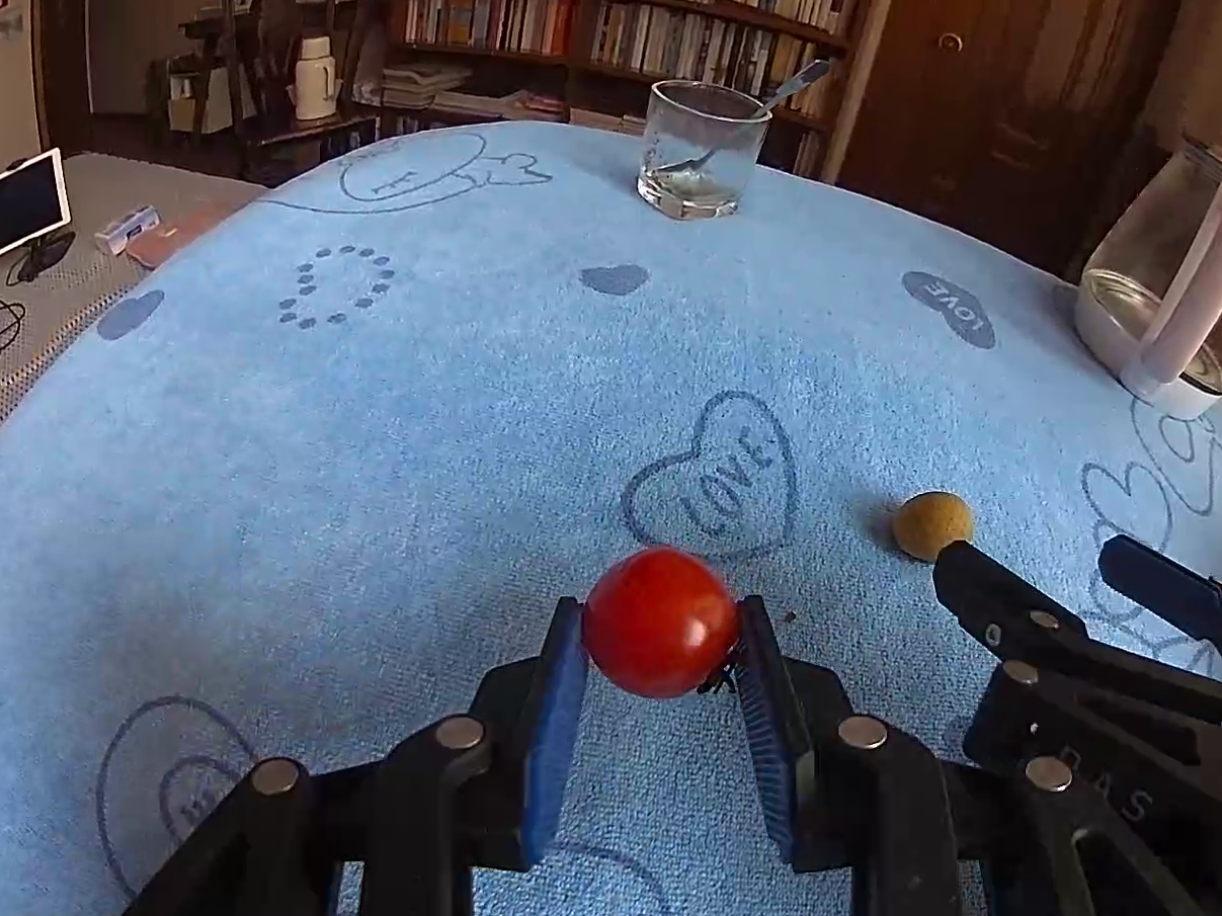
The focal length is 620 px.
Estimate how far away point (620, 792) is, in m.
0.136
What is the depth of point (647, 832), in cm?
13.0
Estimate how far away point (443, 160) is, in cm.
36.1
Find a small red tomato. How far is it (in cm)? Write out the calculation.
Position in the image: (657, 620)
Endpoints: (606, 675), (711, 570)
Apparent size = √((711 − 606)² + (675 − 570)²) = 148 px
Actual size ≈ 2.7 cm
Depth = focal length × actual size ÷ apparent size = 620 × 2.7 ÷ 148 = 11.3 cm
